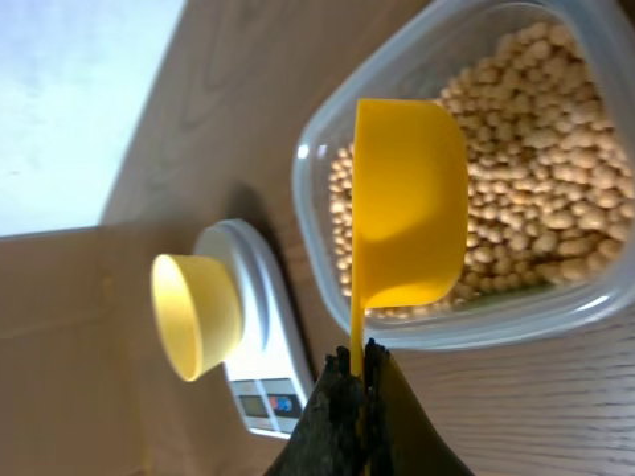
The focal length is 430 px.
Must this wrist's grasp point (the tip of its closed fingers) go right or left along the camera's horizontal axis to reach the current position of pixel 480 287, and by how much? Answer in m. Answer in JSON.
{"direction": "right", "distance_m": 0.059}

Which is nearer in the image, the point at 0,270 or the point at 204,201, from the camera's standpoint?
the point at 204,201

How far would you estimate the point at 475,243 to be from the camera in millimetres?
175

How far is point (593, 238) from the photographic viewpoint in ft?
0.45

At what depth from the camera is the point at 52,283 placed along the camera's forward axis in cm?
106.5

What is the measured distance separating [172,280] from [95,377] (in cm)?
77.3

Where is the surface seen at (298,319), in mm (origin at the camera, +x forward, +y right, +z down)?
(394, -17, 74)

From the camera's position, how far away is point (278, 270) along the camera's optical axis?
0.39 metres

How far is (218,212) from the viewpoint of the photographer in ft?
1.65

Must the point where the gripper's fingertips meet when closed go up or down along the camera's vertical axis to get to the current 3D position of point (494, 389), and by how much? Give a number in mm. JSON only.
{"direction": "down", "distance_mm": 51}

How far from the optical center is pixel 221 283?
1.273ft

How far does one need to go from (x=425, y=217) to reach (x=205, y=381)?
594mm

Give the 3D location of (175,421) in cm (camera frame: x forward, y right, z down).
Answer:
(79.3, -25.5, 33.1)

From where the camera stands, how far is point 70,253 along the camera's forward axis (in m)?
1.10

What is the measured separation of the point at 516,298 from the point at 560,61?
8.3 centimetres

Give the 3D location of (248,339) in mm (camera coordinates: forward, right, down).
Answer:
(398, -63, 92)

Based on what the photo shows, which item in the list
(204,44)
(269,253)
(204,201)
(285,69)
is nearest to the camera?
(285,69)

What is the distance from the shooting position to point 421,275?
104mm

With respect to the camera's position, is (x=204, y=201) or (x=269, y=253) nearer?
(x=269, y=253)

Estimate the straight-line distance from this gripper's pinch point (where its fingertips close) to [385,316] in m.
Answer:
0.11

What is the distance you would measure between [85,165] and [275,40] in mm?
595

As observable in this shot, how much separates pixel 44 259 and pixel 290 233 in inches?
36.78

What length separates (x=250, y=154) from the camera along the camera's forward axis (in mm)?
424

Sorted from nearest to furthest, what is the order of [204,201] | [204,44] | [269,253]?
[269,253]
[204,44]
[204,201]

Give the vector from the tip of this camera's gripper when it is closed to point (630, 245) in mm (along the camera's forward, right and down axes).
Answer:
(13, 77, -32)

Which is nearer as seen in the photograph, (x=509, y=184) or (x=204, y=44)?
(x=509, y=184)

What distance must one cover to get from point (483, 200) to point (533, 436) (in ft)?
0.45
